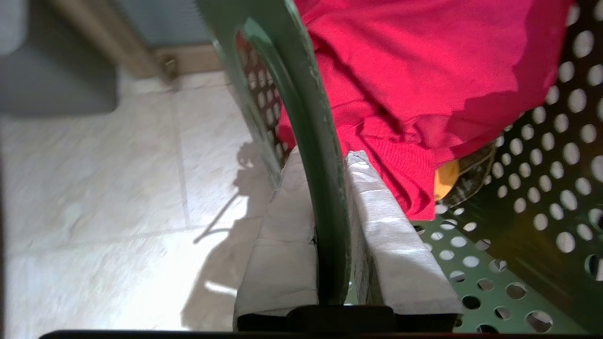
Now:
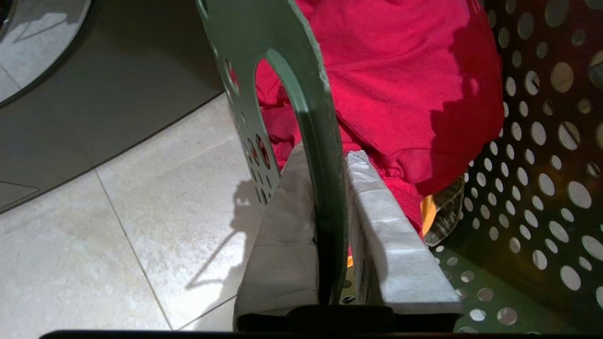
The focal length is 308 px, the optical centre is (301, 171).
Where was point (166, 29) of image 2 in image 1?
out of view
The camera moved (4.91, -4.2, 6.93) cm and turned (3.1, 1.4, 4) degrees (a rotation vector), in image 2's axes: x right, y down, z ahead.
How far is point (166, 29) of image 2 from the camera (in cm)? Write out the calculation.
In image 1: out of view, so can't triangulate
Estimated depth ≈ 51.8 cm
